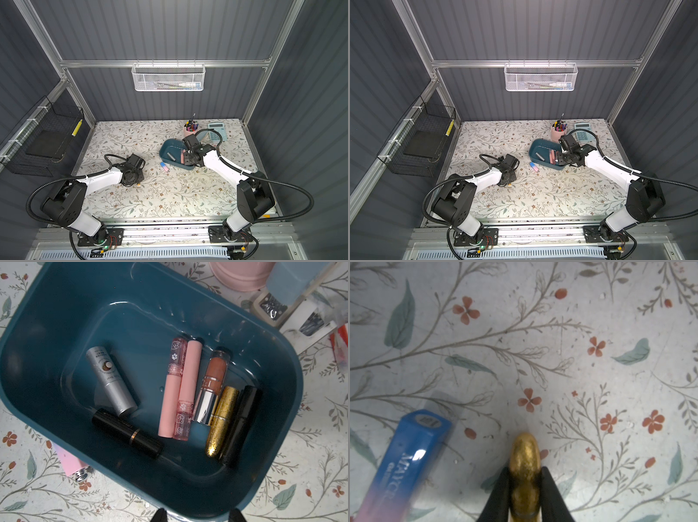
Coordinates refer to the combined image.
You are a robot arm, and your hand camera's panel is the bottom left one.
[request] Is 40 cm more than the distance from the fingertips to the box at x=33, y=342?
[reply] yes
